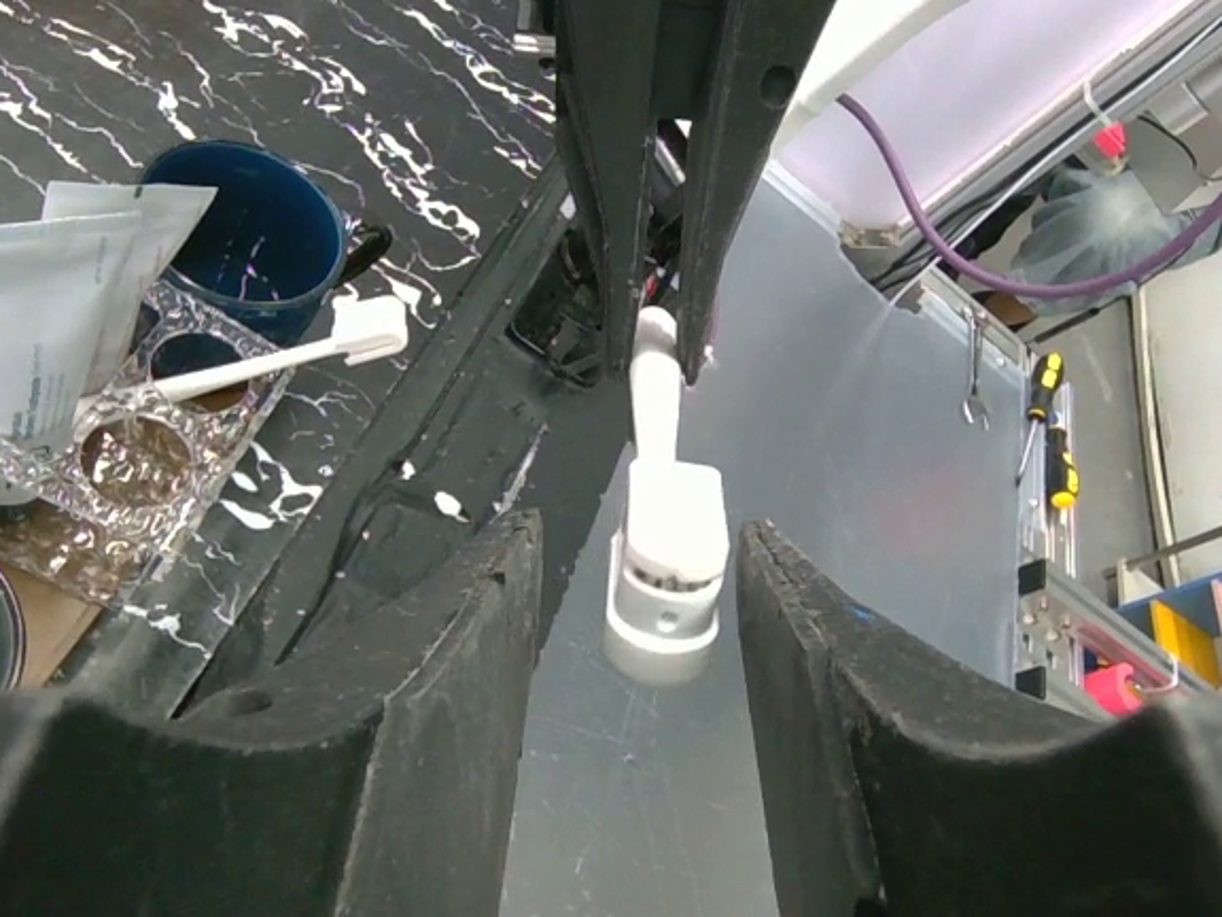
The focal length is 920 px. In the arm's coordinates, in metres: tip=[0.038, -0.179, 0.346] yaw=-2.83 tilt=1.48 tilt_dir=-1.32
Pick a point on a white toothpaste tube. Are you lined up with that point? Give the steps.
White toothpaste tube: pixel (30, 270)
Where the gripper would land, going straight down: (632, 525)
Gap right in the picture: about -0.110 m
Gap up in the picture: about 0.111 m
Picture right, in the arm's axes = (cos(yaw), sin(yaw)) = (cos(-2.83), sin(-2.83)) = (-0.952, -0.307)
Picture up, in the arm's axes = (-sin(yaw), cos(yaw)) = (0.307, -0.952)
Move = gap right * picture right + gap up * picture up = -0.110 * (-0.952, -0.307) + 0.111 * (0.307, -0.952) = (0.139, -0.072) m
Goal = tip + move = (0.038, -0.179) + (0.139, -0.072) = (0.177, -0.251) m
Length of the move = sqrt(0.139^2 + (-0.072)^2) = 0.157 m
Lined up (within 0.02 m)? 0.157 >= 0.02, so no
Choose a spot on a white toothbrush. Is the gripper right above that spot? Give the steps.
White toothbrush: pixel (368, 338)
Where the gripper would land, going straight down: (632, 525)
Gap right in the picture: about -0.004 m
Gap up in the picture: about 0.159 m
Picture right, in the arm's axes = (cos(yaw), sin(yaw)) = (cos(-2.83), sin(-2.83)) = (-0.952, -0.307)
Picture up, in the arm's axes = (-sin(yaw), cos(yaw)) = (0.307, -0.952)
Move = gap right * picture right + gap up * picture up = -0.004 * (-0.952, -0.307) + 0.159 * (0.307, -0.952) = (0.053, -0.150) m
Goal = tip + move = (0.038, -0.179) + (0.053, -0.150) = (0.091, -0.329) m
Length of the move = sqrt(0.053^2 + (-0.150)^2) = 0.159 m
Lined up (within 0.02 m)? 0.159 >= 0.02, so no
